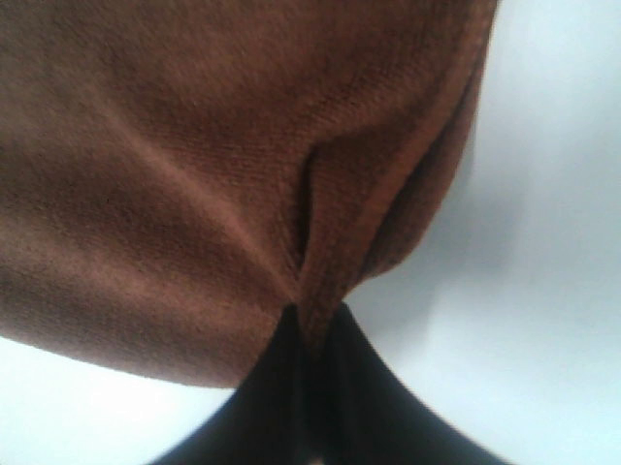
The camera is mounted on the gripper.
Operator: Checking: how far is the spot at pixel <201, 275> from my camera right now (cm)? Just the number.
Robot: 15.0
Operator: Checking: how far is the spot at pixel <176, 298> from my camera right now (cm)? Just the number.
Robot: 15.4
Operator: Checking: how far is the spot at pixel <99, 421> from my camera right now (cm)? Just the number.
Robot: 22.5
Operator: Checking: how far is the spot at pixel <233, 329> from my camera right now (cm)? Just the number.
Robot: 15.2
